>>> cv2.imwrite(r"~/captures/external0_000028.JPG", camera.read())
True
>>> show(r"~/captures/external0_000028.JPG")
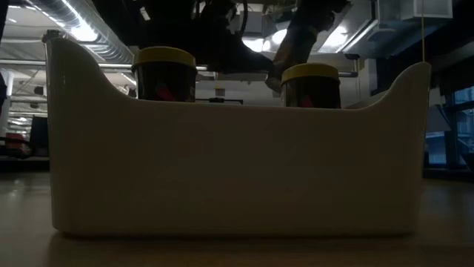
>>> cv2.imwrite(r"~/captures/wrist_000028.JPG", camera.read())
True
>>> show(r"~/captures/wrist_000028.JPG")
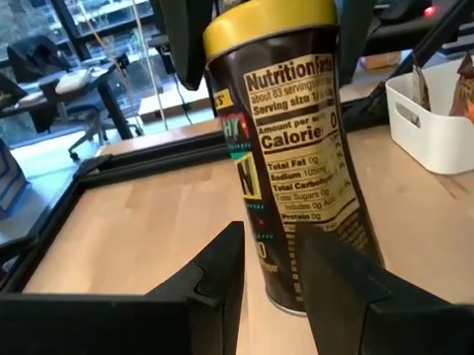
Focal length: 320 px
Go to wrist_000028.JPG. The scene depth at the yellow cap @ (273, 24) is 9.4cm.
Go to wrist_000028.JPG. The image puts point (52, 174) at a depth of 276.5cm.
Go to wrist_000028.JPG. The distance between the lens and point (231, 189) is 46.4cm.
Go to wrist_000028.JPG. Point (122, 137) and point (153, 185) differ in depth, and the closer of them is point (153, 185).
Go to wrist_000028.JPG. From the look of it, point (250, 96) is 10.2cm from the camera.
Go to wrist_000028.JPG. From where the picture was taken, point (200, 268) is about 7.0cm away.
